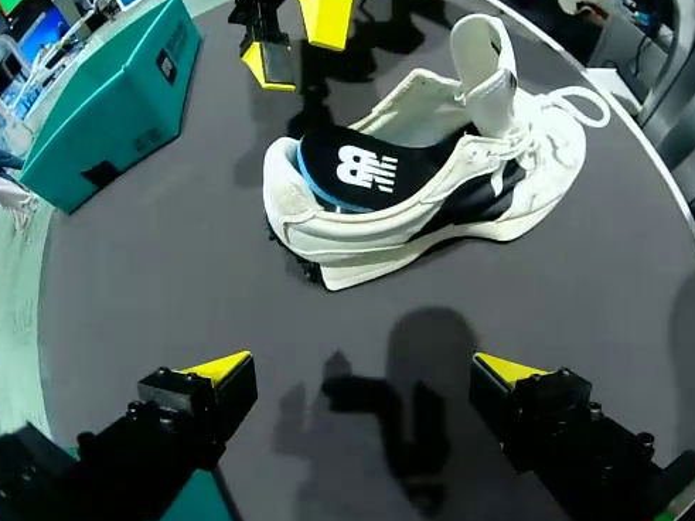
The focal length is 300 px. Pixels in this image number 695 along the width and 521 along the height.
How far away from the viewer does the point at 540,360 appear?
197 mm

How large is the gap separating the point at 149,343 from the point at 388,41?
0.50 metres

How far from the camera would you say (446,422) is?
197mm

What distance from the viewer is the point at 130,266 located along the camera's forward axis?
11.64 inches

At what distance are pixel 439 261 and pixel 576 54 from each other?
2.17 m

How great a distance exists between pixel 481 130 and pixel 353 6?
49.8 cm

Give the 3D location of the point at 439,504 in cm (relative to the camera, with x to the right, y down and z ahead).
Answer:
(6.7, 19.9, 17.4)

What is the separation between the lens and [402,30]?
0.36m

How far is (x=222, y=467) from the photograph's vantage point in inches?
8.26

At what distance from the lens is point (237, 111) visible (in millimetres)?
346

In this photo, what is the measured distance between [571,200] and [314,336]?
276 mm

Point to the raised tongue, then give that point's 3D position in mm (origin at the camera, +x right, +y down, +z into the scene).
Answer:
(483, 68), at (78, -114, 138)

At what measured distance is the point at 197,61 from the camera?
0.43m

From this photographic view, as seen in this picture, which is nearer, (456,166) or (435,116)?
(456,166)

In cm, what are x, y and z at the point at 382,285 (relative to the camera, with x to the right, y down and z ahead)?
(2.8, 2.0, 24.1)

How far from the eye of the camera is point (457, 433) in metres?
0.19

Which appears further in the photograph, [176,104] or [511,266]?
[176,104]

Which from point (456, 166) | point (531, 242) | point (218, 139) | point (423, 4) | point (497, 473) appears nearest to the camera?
point (456, 166)
